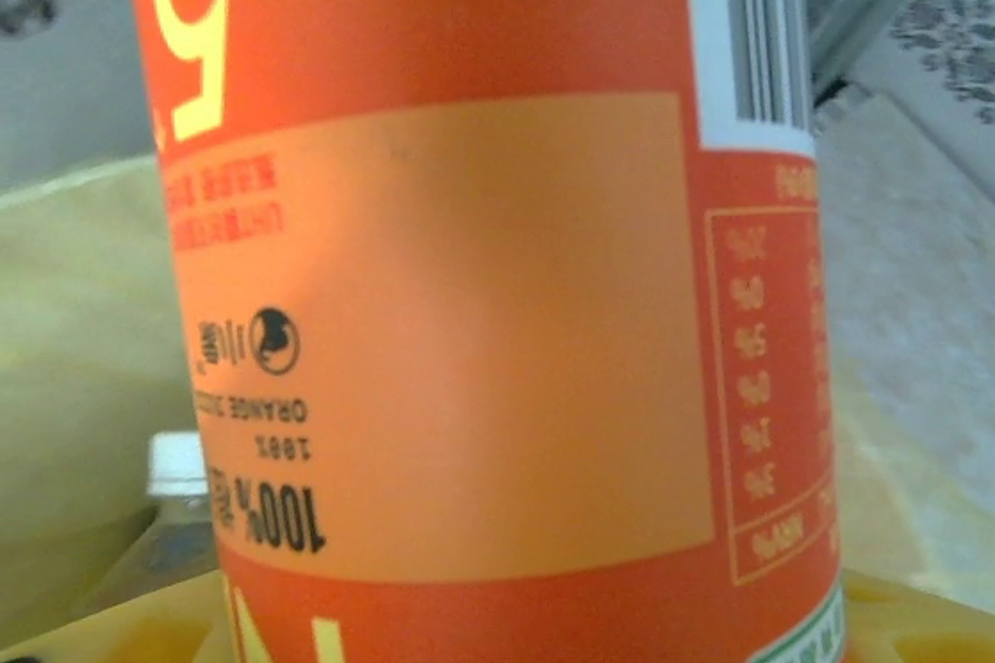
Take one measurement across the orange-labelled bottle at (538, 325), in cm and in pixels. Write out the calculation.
True size ≈ 5.7 cm
Endpoints: (187, 348), (824, 307)
Size in the image = sqrt((824 - 187)^2 + (348 - 307)^2) = 638 px
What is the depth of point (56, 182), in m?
0.143
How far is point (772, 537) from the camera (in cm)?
5.8
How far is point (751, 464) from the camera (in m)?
0.056
